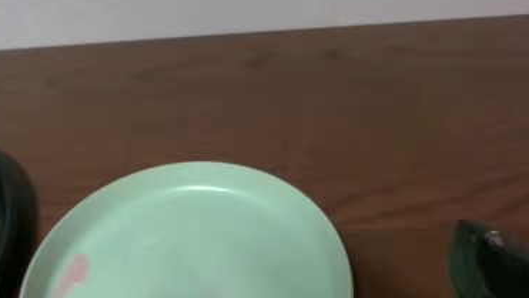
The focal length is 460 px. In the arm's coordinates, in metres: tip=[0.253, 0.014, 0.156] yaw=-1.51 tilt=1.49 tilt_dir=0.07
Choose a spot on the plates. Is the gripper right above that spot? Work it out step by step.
Plates: at (181, 263)
Where the gripper would land: below the image
Gap right in the image ≈ -0.033 m
Gap up in the image ≈ 0.141 m
Image right, in the arm's axes = (cos(yaw), sin(yaw)) = (cos(-1.51), sin(-1.51)) = (0.061, -0.998)
Image up, in the arm's axes = (-sin(yaw), cos(yaw)) = (0.998, 0.061)
Move = gap right * image right + gap up * image up = -0.033 * (0.061, -0.998) + 0.141 * (0.998, 0.061) = (0.139, 0.042) m
Target = tip + move = (0.253, 0.014) + (0.139, 0.042) = (0.392, 0.056) m
Length of the move = sqrt(0.139^2 + 0.042^2) = 0.145 m
Lined up (within 0.02 m)? 0.145 >= 0.02, so no
